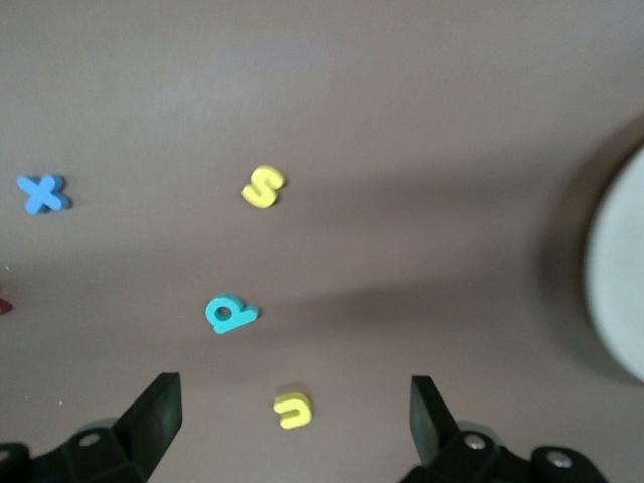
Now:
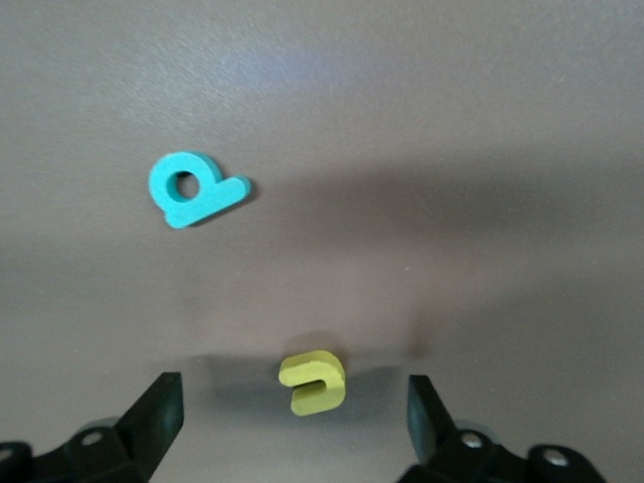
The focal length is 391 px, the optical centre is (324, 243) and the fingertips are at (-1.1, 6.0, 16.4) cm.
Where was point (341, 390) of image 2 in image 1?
[309, 414]
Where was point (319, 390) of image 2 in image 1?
[296, 414]
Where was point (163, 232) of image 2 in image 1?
[211, 333]
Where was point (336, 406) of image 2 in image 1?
[307, 422]
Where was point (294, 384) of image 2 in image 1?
[282, 412]
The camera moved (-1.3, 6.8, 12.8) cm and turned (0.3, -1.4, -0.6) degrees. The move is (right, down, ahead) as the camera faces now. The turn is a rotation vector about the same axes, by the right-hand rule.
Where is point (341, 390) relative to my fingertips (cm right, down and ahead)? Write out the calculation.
Match in image 1: (309, 414)
Lens distortion: small, but the shift is too small to rely on once the turn is undone
Depth by eye ~ 15.1 cm
Right of the camera = (x - centre x) * depth / focal length = (341 - 324) * 15.1 / 391 = 0.7 cm
Down from the camera = (y - centre y) * depth / focal length = (390 - 243) * 15.1 / 391 = 5.7 cm
Offset = (right, down, depth) - fingertips = (0.7, 5.7, 15.1) - (-1.1, 6.0, 16.4) = (1.8, -0.3, -1.3) cm
Between the fingers? yes
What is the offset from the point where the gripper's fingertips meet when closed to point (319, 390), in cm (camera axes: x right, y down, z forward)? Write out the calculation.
Match in image 1: (296, 414)
Lens distortion: small, but the shift is too small to rely on once the turn is undone
Depth by eye ~ 15.4 cm
Right of the camera = (x - centre x) * depth / focal length = (319 - 324) * 15.4 / 391 = -0.2 cm
Down from the camera = (y - centre y) * depth / focal length = (390 - 243) * 15.4 / 391 = 5.8 cm
Offset = (right, down, depth) - fingertips = (-0.2, 5.8, 15.4) - (-1.1, 6.0, 16.4) = (0.9, -0.2, -1.0) cm
Between the fingers? yes
